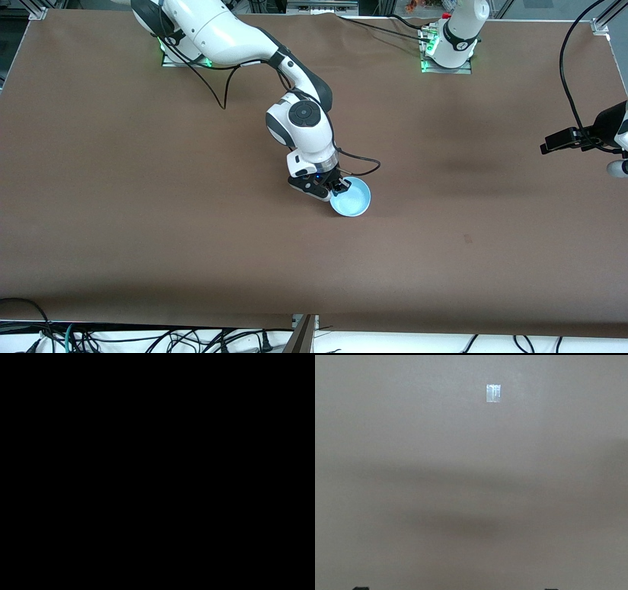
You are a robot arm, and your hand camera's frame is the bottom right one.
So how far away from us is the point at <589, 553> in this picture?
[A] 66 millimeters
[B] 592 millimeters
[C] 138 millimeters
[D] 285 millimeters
B
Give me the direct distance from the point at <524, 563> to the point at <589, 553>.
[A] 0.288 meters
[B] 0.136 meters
B
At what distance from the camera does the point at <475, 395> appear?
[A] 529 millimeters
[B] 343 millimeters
A
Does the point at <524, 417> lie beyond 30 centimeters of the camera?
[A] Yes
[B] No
A
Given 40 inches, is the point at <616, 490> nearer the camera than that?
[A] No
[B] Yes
B
